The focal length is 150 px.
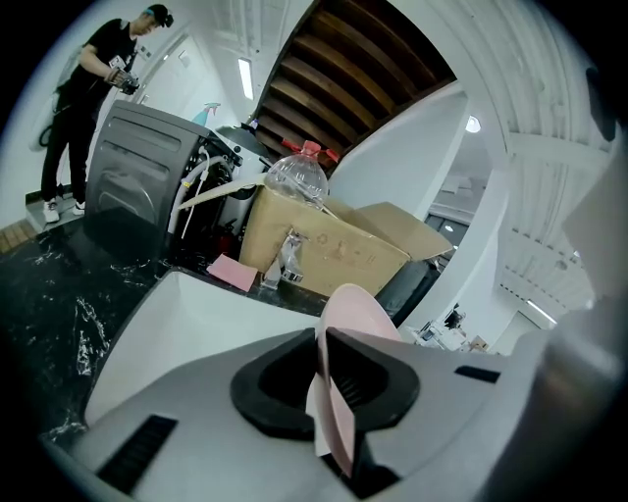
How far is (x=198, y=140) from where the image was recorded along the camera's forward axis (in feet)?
1.061

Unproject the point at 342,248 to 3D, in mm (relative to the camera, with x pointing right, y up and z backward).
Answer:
(79, 14, -435)

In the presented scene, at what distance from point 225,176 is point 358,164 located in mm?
1486

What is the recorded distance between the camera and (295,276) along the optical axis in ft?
0.906

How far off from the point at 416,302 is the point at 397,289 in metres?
0.619

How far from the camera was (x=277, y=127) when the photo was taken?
1588mm

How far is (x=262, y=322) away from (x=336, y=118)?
2041 millimetres

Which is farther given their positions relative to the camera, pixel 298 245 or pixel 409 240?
pixel 409 240

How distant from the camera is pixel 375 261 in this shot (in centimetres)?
48.2

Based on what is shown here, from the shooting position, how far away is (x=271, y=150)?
6.175 feet

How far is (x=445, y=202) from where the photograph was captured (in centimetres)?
408.4

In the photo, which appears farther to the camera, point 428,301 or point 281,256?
point 428,301

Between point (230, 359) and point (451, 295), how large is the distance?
1.605 metres

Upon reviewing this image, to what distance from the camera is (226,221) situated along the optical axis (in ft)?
3.398

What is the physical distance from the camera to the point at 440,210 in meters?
4.308

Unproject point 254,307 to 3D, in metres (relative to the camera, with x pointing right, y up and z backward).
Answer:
(-0.147, -0.129, -0.327)

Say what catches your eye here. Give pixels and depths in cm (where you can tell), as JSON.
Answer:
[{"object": "clear plastic bottle", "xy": [295, 175]}, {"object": "thin pink plate", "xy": [356, 312]}, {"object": "person", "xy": [98, 89]}, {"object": "cardboard box", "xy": [330, 249], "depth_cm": 43.0}]

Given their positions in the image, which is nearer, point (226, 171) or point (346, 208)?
point (226, 171)
